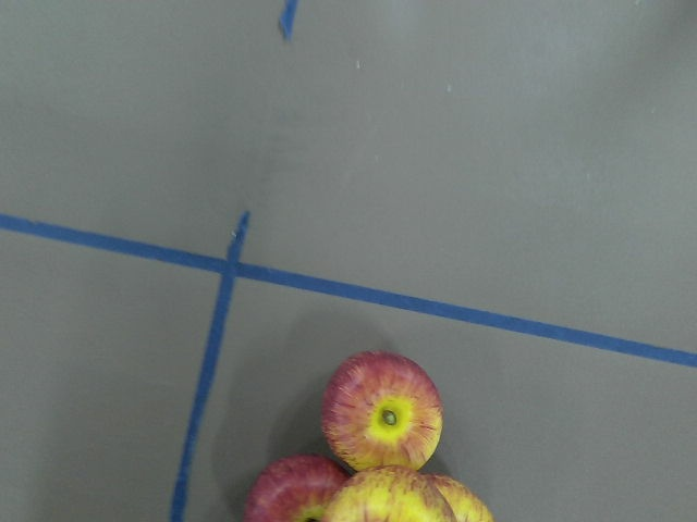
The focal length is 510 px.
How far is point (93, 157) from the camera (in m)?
0.35
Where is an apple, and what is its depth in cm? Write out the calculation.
Position in the image: (381, 402)
Edge pixels: (321, 411), (441, 411)
Size in pixels = 441 − 321 = 120 px
Real size ≈ 6.8 cm
Distance from the camera = focal length × real size ÷ size in pixels = 510 × 6.8 ÷ 120 = 28.9 cm
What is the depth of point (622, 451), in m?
0.35
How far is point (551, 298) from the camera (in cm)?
36.1
